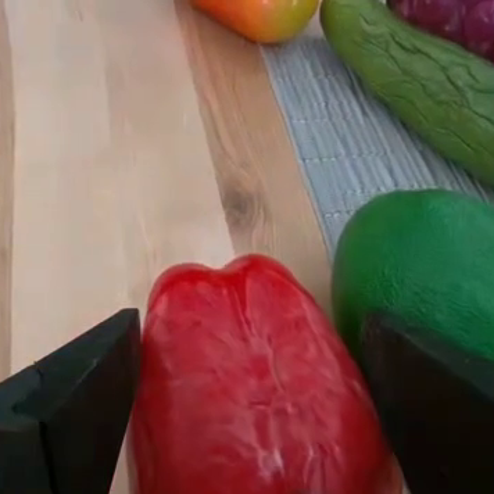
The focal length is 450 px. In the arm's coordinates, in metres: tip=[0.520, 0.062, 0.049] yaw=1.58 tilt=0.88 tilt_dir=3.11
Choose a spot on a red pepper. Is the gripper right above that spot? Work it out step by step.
Red pepper: pixel (254, 382)
Where the gripper would land: (250, 327)
Gap right in the picture: about -0.001 m
Gap up in the picture: about -0.015 m
Picture right, in the arm's axes = (cos(yaw), sin(yaw)) = (cos(1.58), sin(1.58)) = (-0.009, 1.000)
Picture up, in the arm's axes = (-sin(yaw), cos(yaw)) = (-1.000, -0.009)
Move = gap right * picture right + gap up * picture up = -0.001 * (-0.009, 1.000) + (-0.015) * (-1.000, -0.009) = (0.015, -0.001) m
New position = tip + move = (0.520, 0.062) + (0.015, -0.001) = (0.535, 0.061) m
Length of the move = sqrt(0.015^2 + (-0.001)^2) = 0.015 m
Lined up (within 0.02 m)? 0.015 < 0.02, so yes
